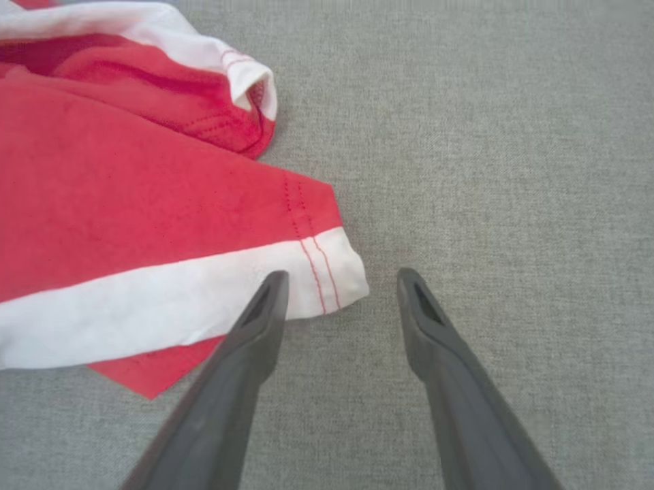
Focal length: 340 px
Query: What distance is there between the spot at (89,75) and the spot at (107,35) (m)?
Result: Best guess: 0.023 m.
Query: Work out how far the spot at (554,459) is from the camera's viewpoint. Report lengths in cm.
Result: Maybe 10.2 cm.
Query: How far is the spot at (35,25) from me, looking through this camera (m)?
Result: Maybe 0.165 m.
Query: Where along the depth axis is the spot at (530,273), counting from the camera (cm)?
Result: 12.3 cm.
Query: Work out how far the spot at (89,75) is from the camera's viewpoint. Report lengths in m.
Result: Estimated at 0.165 m.
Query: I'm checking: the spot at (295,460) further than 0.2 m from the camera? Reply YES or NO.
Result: NO
